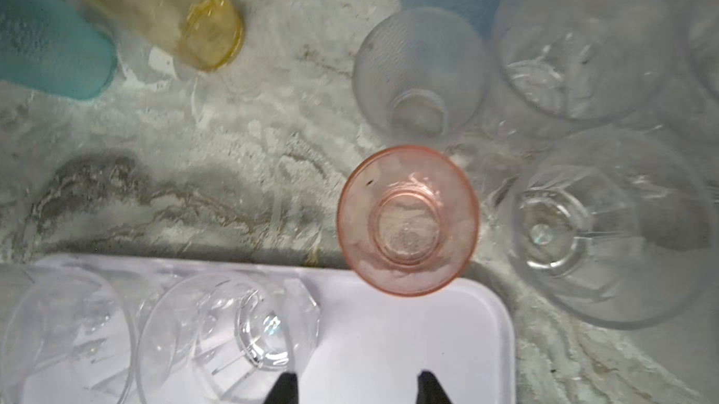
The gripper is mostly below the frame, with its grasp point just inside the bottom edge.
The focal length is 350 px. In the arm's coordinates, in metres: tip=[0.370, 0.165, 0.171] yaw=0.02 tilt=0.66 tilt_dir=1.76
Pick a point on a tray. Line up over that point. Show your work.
Tray: at (389, 337)
Spot straight below the gripper: (389, 317)
Error right in the image ~ -0.001 m
Error up in the image ~ -0.013 m
Image right, in the arm's axes = (cos(yaw), sin(yaw)) = (cos(0.02), sin(0.02)) = (1.000, 0.020)
Image up, in the arm's axes = (-sin(yaw), cos(yaw)) = (-0.020, 1.000)
Move = error right * image right + error up * image up = -0.001 * (1.000, 0.020) + (-0.013) * (-0.020, 1.000) = (-0.001, -0.013) m
New position = tip + move = (0.370, 0.165) + (-0.001, -0.013) = (0.369, 0.152) m
Distance to move = sqrt((-0.001)**2 + (-0.013)**2) = 0.013 m
Lined up before moving (within 0.02 m)? 0.013 < 0.02, so yes
